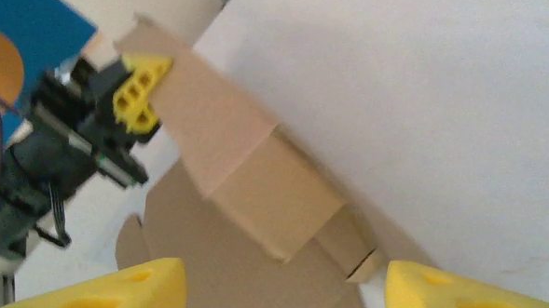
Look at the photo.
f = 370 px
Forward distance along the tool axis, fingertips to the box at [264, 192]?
0.086 m

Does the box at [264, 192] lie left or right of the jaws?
Left

